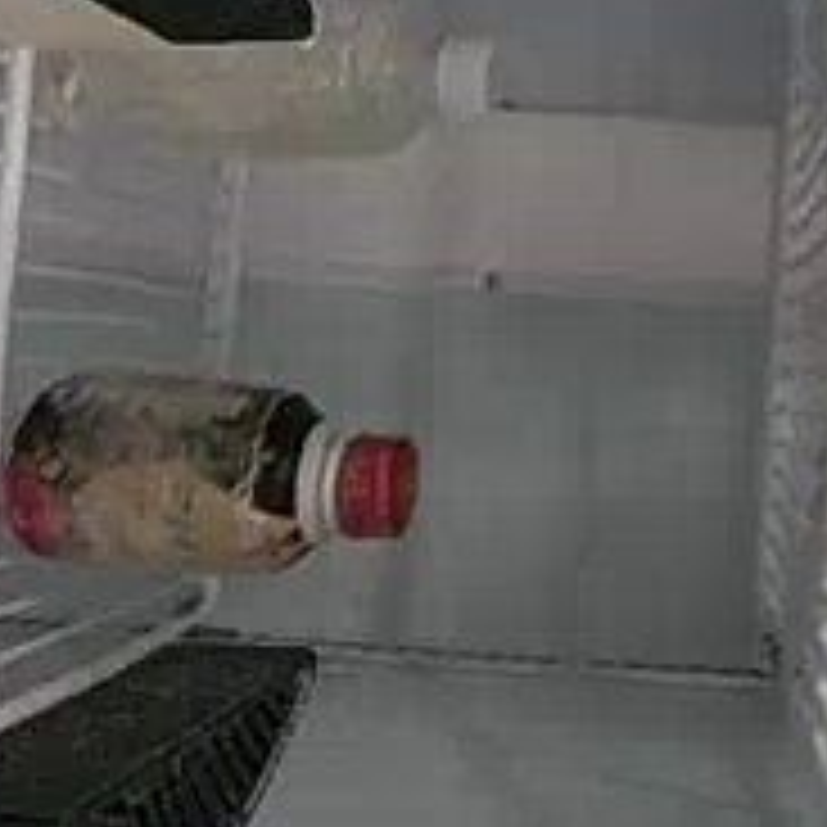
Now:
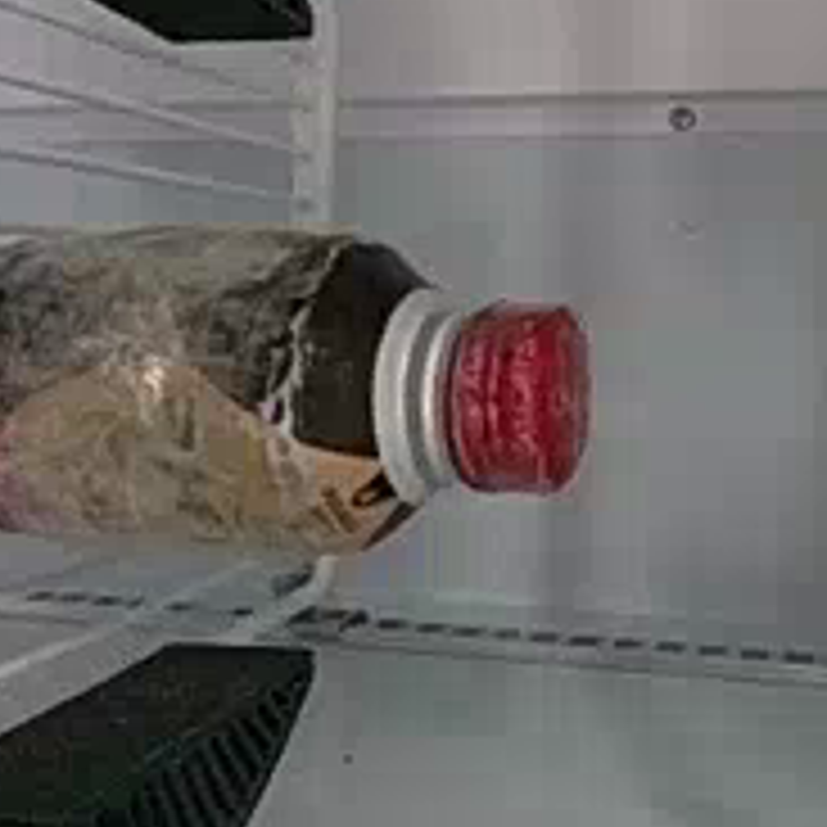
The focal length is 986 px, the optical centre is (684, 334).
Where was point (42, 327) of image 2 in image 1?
[93, 436]
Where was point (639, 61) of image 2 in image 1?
[464, 244]
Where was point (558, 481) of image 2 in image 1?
[399, 531]
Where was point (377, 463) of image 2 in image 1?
[295, 521]
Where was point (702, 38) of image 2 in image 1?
[508, 233]
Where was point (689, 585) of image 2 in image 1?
[478, 608]
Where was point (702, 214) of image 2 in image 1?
[501, 351]
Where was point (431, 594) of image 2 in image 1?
[287, 614]
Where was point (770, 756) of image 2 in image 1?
[519, 710]
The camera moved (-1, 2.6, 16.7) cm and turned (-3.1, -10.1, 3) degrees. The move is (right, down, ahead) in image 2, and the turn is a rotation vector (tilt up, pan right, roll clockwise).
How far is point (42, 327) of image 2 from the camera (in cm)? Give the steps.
In image 1: (93, 436)
Lens distortion: small
Without the rotation = (93, 436) rotated by (3.1, 10.1, -3) degrees = (315, 400)
Shift in x = 315 - 42 = 273 px
Pixels from centre = 315 - 684 = -369 px
Depth = (focal length × move right - pixels from centre × move ahead) / shift = (986 × (-1) - (-369) × 16.7) / 273 = (-986 - (-6162.3)) / 273 = 5176.3 / 273 = 19.0 cm
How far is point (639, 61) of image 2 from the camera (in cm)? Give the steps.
In image 1: (464, 244)
Lens distortion: small
Without the rotation = (464, 244) rotated by (3.1, 10.1, -3) degrees = (635, 200)
Shift in y = 200 - 61 = 139 px
Pixels from centre = 200 - 334 = -134 px
Depth = (focal length × move down - pixels from centre × move ahead) / shift = (986 × 2.6 - (-134) × 16.7) / 139 = (2563.6 - (-2237.8)) / 139 = 4801.4 / 139 = 34.5 cm
